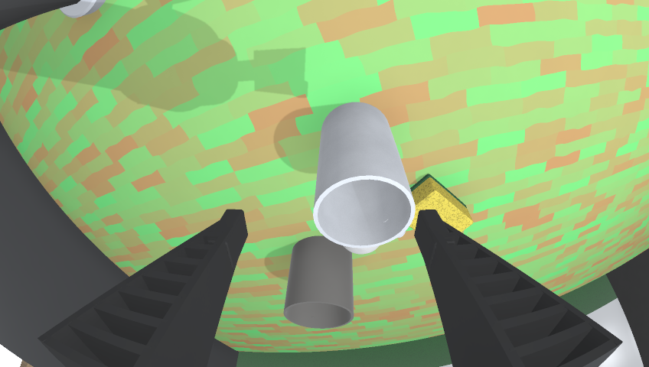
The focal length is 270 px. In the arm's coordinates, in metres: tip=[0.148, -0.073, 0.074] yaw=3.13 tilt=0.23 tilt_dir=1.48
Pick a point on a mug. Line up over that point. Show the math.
Mug: pixel (358, 157)
Spot straight below the gripper: (334, 83)
Offset right in the picture ≈ 0.016 m
Offset up in the picture ≈ -0.019 m
Picture right, in the arm's axes = (cos(yaw), sin(yaw)) = (cos(3.13), sin(3.13)) = (-1.000, 0.012)
Picture up, in the arm's axes = (-sin(yaw), cos(yaw)) = (-0.012, -1.000)
Move = offset right × picture right + offset up × picture up = 0.016 × (-1.000, 0.012) + (-0.019) × (-0.012, -1.000) = (-0.016, 0.019) m
Target = tip + move = (0.148, -0.073) + (-0.016, 0.019) = (0.132, -0.054) m
Length of the move = √((-0.016)² + 0.019²) = 0.025 m
Lined up to begin with (within 0.02 m)? 0.025 ≥ 0.02, so no
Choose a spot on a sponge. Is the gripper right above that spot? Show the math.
Sponge: pixel (441, 201)
Spot straight below the gripper: (334, 83)
Offset right in the picture ≈ 0.117 m
Offset up in the picture ≈ -0.115 m
Picture right, in the arm's axes = (cos(yaw), sin(yaw)) = (cos(3.13), sin(3.13)) = (-1.000, 0.012)
Picture up, in the arm's axes = (-sin(yaw), cos(yaw)) = (-0.012, -1.000)
Move = offset right × picture right + offset up × picture up = 0.117 × (-1.000, 0.012) + (-0.115) × (-0.012, -1.000) = (-0.116, 0.116) m
Target = tip + move = (0.148, -0.073) + (-0.116, 0.116) = (0.032, 0.043) m
Length of the move = √((-0.116)² + 0.116²) = 0.164 m
Lined up (within 0.02 m)? 0.164 ≥ 0.02, so no
